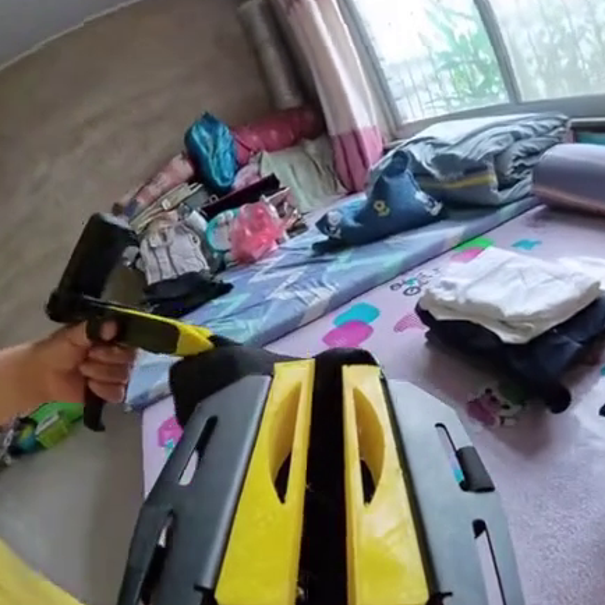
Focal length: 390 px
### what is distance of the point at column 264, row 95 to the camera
Approx. 3.34 metres.

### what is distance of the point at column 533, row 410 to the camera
Approx. 0.61 metres.

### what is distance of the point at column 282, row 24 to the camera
Approx. 2.98 metres.

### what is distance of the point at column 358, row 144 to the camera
Approx. 2.72 metres.

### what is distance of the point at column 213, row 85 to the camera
Approx. 3.21 metres.

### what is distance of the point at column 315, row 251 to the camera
Approx. 1.71 metres.

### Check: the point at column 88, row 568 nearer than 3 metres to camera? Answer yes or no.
Yes.

